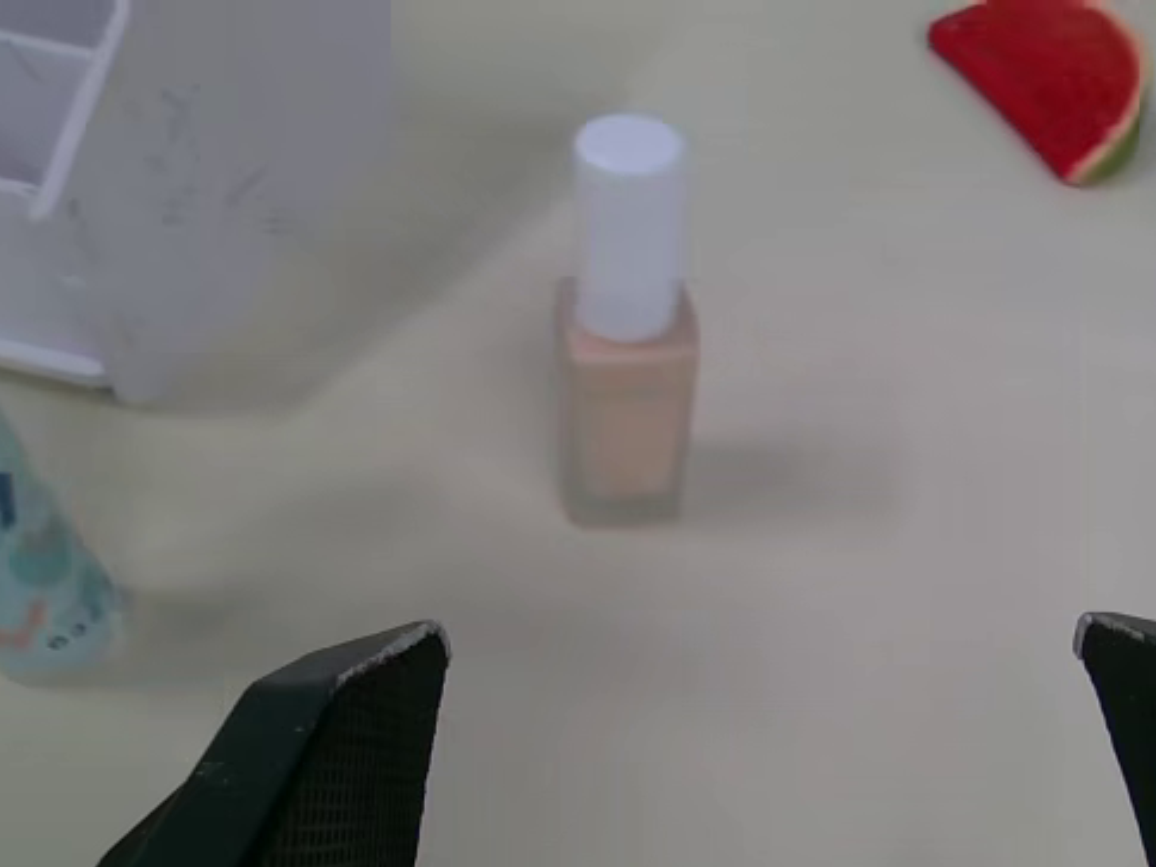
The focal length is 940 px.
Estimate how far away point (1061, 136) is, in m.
0.404
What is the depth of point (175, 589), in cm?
24.1
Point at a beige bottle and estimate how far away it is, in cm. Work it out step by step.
Location: (625, 315)
Endpoints: (558, 320), (697, 320)
Apparent size = 697 - 558 = 139 px
Real size ~ 3.3 cm
Depth = focal length * real size / apparent size = 940 * 3.3 / 139 = 22.3 cm
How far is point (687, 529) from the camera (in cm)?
26.8
